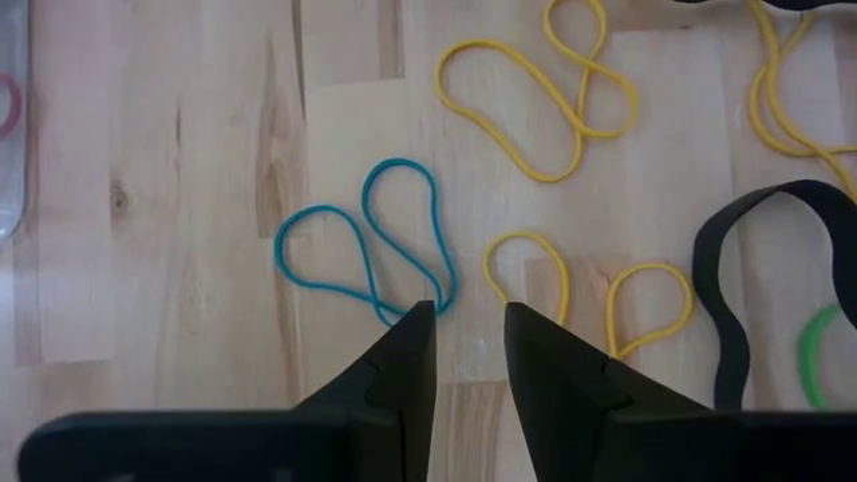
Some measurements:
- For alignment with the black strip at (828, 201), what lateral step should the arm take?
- Probably 14.7 centimeters to the right.
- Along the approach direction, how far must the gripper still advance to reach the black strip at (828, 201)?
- Approximately 7.1 centimeters.
